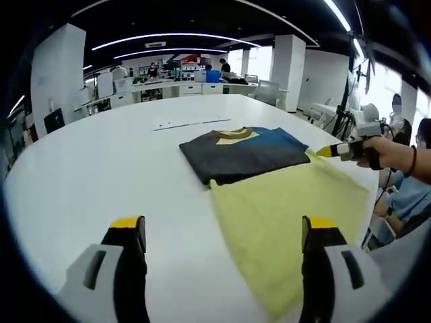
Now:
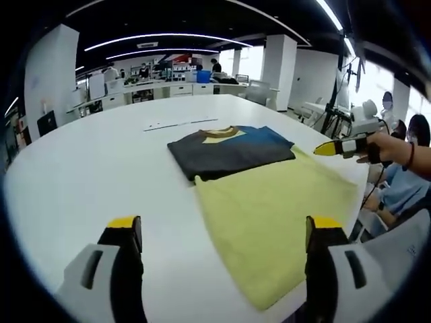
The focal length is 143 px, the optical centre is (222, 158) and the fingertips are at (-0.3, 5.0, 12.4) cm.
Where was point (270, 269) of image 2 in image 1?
[286, 277]
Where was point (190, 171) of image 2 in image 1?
[204, 174]
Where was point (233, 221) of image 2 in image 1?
[250, 227]
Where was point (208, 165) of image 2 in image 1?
[223, 168]
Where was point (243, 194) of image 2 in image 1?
[260, 199]
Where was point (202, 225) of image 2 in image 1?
[216, 228]
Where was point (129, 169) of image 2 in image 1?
[138, 170]
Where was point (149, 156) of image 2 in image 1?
[158, 156]
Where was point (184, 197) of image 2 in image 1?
[196, 200]
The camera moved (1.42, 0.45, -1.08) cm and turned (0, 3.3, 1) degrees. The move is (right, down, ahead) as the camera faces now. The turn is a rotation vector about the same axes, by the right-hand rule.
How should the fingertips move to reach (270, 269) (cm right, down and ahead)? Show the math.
Match in image 1: (286, 277)
Lens distortion: too large to triangulate
Depth by eye: about 12.8 cm
Right of the camera: about 5.9 cm
Down from the camera: about 13.7 cm
From the fingertips = (right, down, depth) - fingertips = (5.9, 13.7, 12.8) - (-0.3, 5.0, 12.4) = (6.2, 8.7, 0.4) cm
Between the fingers? no
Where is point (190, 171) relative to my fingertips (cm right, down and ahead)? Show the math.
Match in image 1: (204, 174)
Lens distortion: small
With the camera's turn undone = (204, 174) rotated by (0, -3.3, -1) degrees = (196, 175)
Parallax in x = 196 - 190 = 6 px, too small to triangulate
Depth by eye: about 26.2 cm
Right of the camera = (x - centre x) * depth / focal length = (190 - 222) * 26.2 / 143 = -5.9 cm
Down from the camera = (y - centre y) * depth / focal length = (171 - 158) * 26.2 / 143 = 2.4 cm
From the fingertips = (right, down, depth) - fingertips = (-5.9, 2.4, 26.2) - (-0.3, 5.0, 12.4) = (-5.6, -2.6, 13.8) cm
Between the fingers? no
